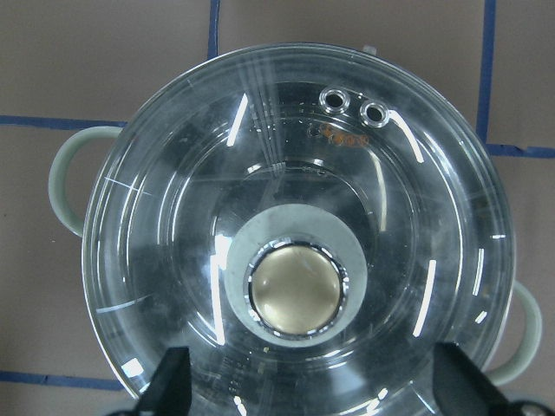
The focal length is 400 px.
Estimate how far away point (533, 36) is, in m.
0.350
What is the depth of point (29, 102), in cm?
36.6
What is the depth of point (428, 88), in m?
0.223
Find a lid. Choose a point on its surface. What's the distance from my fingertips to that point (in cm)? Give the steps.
Where the fingertips would meet: pixel (308, 353), depth ~ 16.0 cm
Lid: pixel (299, 221), depth ~ 18.8 cm
Forward = object depth - fingertip depth = 18.8 - 16.0 = 2.8 cm
Right of the fingertips ~ -0.2 cm
Down from the fingertips ~ -5.1 cm
Total distance = sqrt(forward**2 + right**2 + down**2) = sqrt(2.8**2 + (-0.2)**2 + (-5.1)**2) = 5.8 cm
